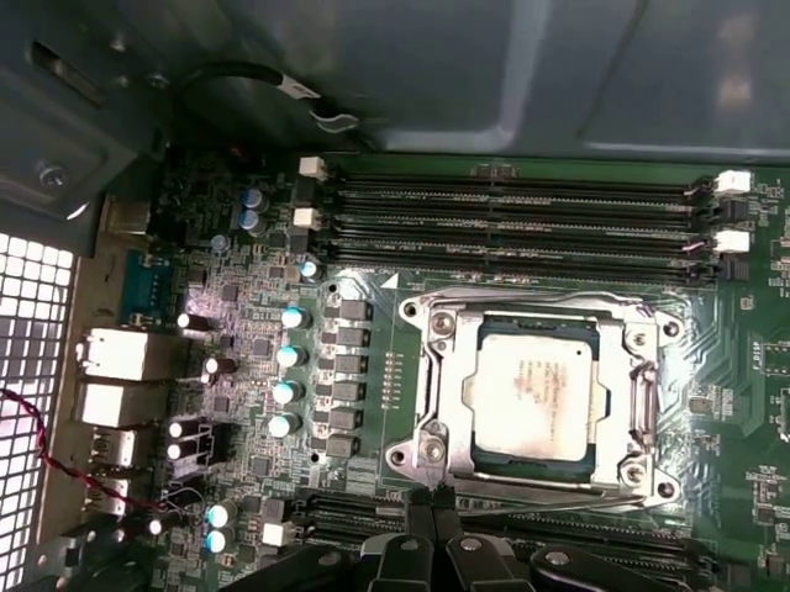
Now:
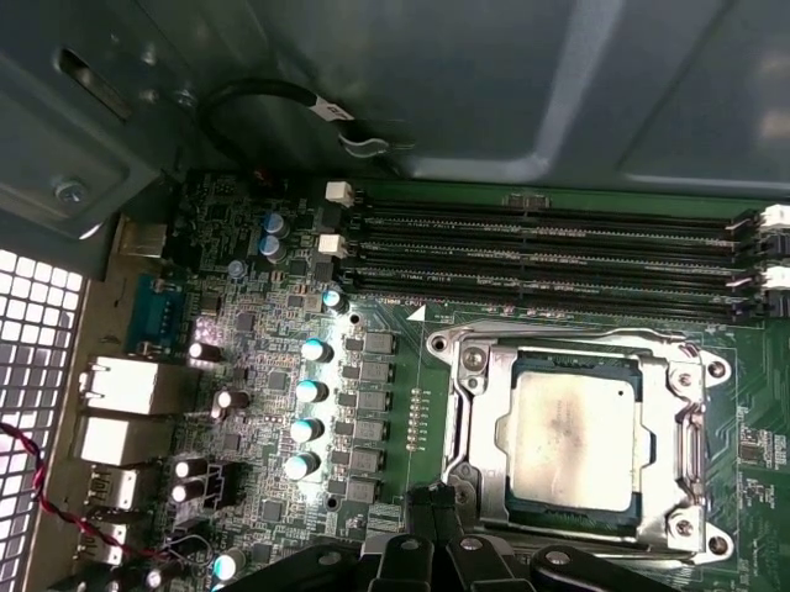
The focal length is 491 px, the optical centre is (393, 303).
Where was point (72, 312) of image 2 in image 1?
[65, 288]
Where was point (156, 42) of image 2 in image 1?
[124, 30]
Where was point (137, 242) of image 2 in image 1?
[123, 220]
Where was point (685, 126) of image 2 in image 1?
[636, 96]
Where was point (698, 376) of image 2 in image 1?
[652, 336]
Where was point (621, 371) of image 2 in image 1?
[581, 333]
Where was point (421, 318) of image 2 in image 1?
[394, 286]
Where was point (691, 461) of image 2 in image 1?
[644, 415]
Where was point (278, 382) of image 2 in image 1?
[262, 349]
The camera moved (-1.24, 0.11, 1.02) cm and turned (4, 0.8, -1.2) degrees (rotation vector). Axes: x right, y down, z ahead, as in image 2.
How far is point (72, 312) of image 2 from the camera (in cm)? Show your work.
Same point in image 1: (65, 288)
Lens distortion: small
Corrected for the turn = (65, 288) rotated by (-4, -0.8, 1.2) degrees = (55, 315)
Shift in x = 55 − 72 = -17 px
Pixels from centre = 55 − 393 = -338 px
Depth = (focal length × move right − pixels from centre × move ahead) / shift = (491 × (-1.24) − (-338) × 1.02) / (-17) = (-608.84 − (-344.76)) / (-17) = -264.08 / (-17) = 15.5 cm
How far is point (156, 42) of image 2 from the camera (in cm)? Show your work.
Same point in image 1: (124, 30)
Lens distortion: small
Corrected for the turn = (124, 30) rotated by (-4, -0.8, 1.2) degrees = (130, 66)
Shift in x = 130 − 156 = -26 px
Pixels from centre = 130 − 393 = -263 px
Depth = (focal length × move right − pixels from centre × move ahead) / shift = (491 × (-1.24) − (-263) × 1.02) / (-26) = (-608.84 − (-268.26)) / (-26) = -340.58 / (-26) = 13.1 cm
